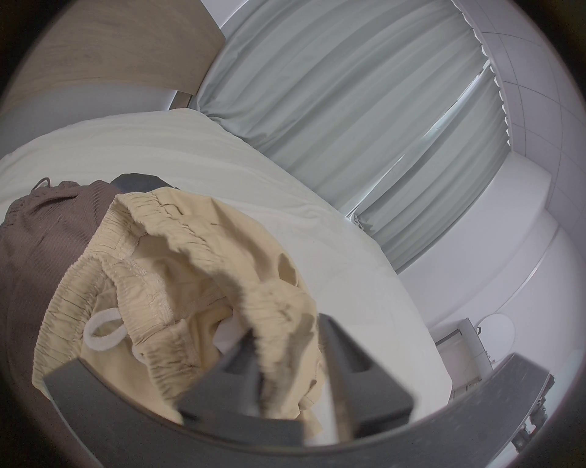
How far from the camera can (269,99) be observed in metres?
0.755

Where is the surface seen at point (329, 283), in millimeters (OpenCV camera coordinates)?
(93, 126, 391)

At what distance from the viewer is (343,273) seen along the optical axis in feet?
1.604

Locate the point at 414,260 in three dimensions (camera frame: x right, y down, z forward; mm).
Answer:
(1631, 354, 1784)

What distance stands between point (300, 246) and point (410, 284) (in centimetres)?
215.1

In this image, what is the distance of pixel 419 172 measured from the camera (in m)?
1.073

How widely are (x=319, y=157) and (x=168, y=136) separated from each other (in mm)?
912

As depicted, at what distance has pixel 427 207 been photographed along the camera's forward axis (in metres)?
1.373

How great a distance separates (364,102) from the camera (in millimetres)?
784

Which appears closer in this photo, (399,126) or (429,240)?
(399,126)

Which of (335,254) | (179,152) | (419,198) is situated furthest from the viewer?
(419,198)

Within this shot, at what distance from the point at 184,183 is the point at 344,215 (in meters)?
1.241

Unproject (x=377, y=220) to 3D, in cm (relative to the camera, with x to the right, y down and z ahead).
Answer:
(79.9, -13.1, 138.7)

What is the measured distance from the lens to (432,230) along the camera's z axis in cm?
152.0

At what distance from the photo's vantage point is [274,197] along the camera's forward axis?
1.801 feet

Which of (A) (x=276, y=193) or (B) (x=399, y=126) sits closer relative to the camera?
(A) (x=276, y=193)

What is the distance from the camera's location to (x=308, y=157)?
1029 millimetres

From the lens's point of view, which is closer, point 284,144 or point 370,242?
point 284,144

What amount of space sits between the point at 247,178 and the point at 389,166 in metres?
1.131

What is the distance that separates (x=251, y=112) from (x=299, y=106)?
0.292 meters

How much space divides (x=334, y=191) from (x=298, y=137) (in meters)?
0.494

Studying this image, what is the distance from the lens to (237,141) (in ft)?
2.596

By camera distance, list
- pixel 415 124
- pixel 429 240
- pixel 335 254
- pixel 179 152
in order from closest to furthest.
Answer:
pixel 179 152 < pixel 335 254 < pixel 415 124 < pixel 429 240
